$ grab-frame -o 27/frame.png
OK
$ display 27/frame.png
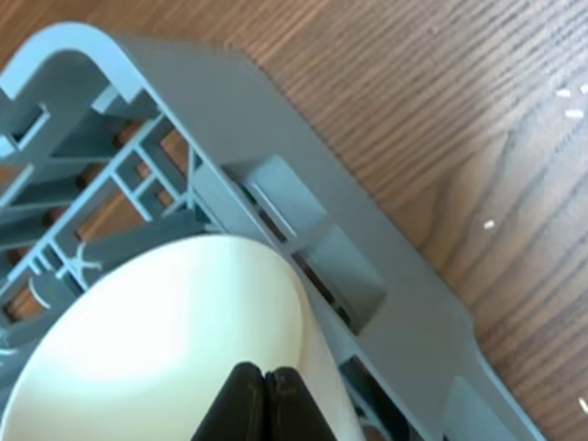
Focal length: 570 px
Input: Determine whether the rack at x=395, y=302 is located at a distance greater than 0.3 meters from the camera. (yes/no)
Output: No.
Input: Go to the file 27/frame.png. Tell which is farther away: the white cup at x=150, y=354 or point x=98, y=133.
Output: Point x=98, y=133.
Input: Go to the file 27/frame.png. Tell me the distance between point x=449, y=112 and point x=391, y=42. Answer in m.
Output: 0.038 meters.
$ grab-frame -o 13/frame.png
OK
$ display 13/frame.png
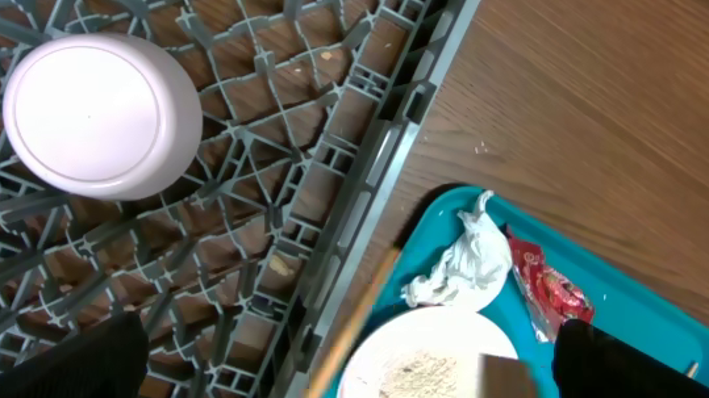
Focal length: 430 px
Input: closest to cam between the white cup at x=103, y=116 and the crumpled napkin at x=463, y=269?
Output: The white cup.
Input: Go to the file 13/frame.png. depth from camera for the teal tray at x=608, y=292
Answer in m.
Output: 0.457 meters.
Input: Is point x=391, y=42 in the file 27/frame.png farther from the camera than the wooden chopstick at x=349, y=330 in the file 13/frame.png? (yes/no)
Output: No.
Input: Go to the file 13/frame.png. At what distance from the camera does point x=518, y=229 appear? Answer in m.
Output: 0.423 meters.
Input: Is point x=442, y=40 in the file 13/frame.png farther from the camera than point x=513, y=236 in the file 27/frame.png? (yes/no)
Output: Yes.
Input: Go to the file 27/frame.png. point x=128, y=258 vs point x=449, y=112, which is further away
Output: Point x=449, y=112.
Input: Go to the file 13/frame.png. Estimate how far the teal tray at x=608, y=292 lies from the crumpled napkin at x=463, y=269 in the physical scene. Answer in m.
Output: 0.183 meters.
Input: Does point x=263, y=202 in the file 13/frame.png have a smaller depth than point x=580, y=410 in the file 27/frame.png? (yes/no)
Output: No.
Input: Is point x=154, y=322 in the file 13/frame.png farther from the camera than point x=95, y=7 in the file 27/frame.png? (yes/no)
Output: Yes.
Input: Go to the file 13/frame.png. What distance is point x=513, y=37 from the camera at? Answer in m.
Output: 0.399 meters.
